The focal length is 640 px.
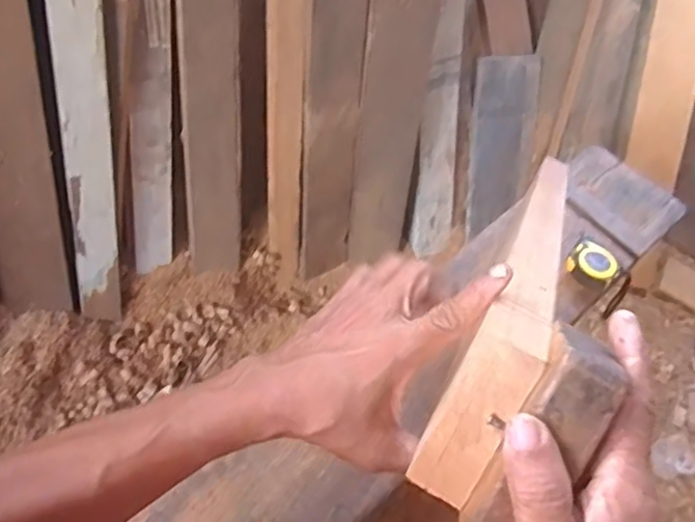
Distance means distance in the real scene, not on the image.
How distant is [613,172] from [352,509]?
69.1cm

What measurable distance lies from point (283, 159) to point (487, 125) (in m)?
0.46

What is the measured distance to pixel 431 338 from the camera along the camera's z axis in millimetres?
404

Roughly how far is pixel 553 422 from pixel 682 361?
1.37m

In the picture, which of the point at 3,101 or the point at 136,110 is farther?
the point at 136,110

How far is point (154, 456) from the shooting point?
1.311 ft

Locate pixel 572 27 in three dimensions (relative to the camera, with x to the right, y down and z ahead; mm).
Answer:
(450, -476, 1291)

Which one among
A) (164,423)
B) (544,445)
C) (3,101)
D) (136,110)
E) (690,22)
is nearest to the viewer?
(544,445)

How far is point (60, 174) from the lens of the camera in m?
1.03

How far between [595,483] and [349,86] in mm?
959

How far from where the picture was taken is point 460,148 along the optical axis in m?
1.43

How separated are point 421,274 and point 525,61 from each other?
1109 millimetres

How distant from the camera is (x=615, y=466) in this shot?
0.33 metres

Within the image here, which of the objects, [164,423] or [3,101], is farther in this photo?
[3,101]

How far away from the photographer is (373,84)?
1.19 meters

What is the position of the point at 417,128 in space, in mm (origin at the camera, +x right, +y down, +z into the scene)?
(135, -268, 1269)

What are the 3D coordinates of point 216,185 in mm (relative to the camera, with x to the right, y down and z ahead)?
(-260, -152, 1240)

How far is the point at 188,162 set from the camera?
1183 millimetres

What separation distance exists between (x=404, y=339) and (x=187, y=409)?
143 mm

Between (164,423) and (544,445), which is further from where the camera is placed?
(164,423)

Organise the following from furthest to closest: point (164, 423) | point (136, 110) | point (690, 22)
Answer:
1. point (690, 22)
2. point (136, 110)
3. point (164, 423)

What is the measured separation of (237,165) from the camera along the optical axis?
1226mm

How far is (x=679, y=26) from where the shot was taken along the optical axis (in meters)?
1.29
